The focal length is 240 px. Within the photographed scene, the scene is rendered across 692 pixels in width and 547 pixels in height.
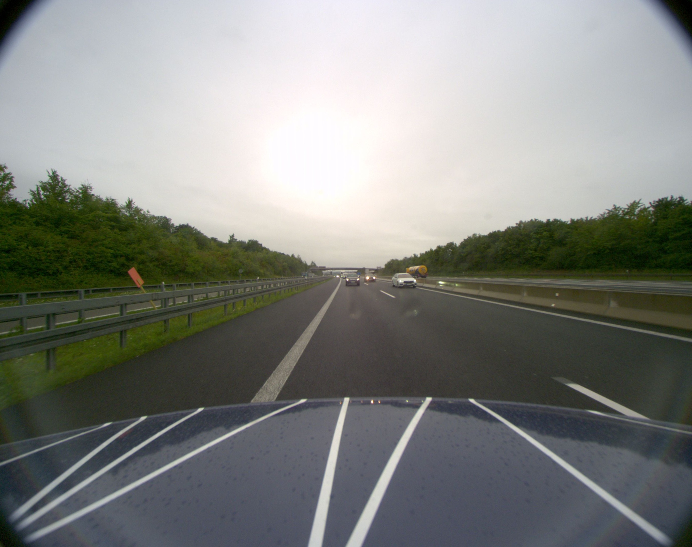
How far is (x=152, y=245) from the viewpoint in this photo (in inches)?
1099

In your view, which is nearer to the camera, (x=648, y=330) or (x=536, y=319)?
(x=648, y=330)

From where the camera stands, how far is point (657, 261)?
33143 millimetres

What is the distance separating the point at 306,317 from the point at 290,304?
4412 mm

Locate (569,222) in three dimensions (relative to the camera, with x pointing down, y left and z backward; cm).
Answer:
(-1069, -4450, -4881)

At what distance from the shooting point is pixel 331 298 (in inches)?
638

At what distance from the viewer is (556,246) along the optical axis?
4965 cm

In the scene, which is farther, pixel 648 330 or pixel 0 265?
pixel 0 265

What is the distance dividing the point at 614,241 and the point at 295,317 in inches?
2090

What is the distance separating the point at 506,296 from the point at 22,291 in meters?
28.9

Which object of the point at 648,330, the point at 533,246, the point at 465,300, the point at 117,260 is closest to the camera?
the point at 648,330

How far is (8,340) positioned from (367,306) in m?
11.1

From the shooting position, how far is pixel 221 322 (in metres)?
8.77

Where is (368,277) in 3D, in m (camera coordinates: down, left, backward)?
(0.27, -3.82, -43.32)

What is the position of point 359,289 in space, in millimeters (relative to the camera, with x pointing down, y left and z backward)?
(1311, -1278, -24838)

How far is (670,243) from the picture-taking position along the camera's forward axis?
1286 inches

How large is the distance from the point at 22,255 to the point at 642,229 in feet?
244

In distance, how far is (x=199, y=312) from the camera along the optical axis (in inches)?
307

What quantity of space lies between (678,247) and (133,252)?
65112 mm

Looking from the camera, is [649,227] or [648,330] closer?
[648,330]

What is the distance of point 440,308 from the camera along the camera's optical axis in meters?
10.8

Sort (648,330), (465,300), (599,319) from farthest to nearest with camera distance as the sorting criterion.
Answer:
(465,300)
(599,319)
(648,330)

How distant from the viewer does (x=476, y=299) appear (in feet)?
44.0
